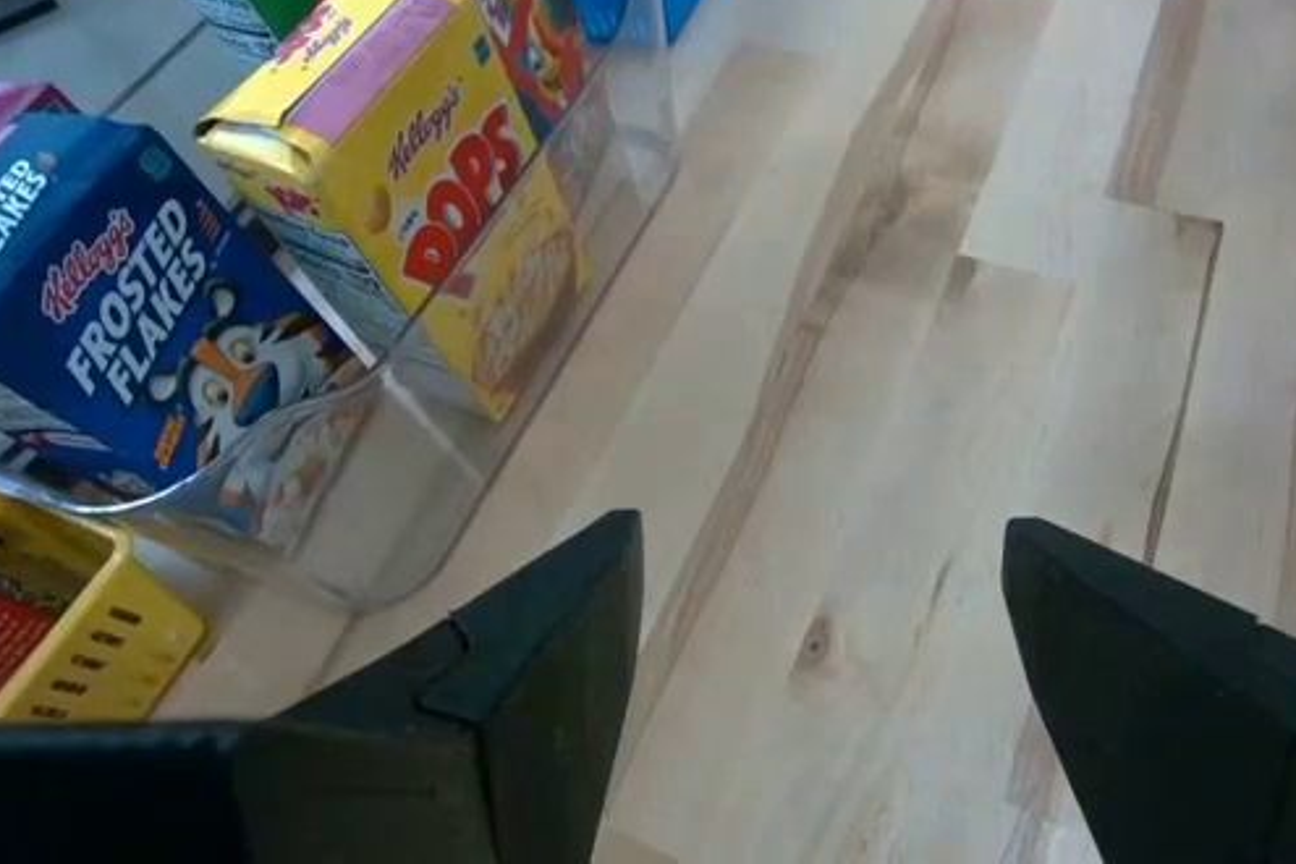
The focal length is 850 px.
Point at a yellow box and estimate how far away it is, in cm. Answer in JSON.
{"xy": [370, 145], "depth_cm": 21.1}
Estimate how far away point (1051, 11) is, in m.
0.382
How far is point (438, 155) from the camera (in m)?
0.234
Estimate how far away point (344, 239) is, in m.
0.216
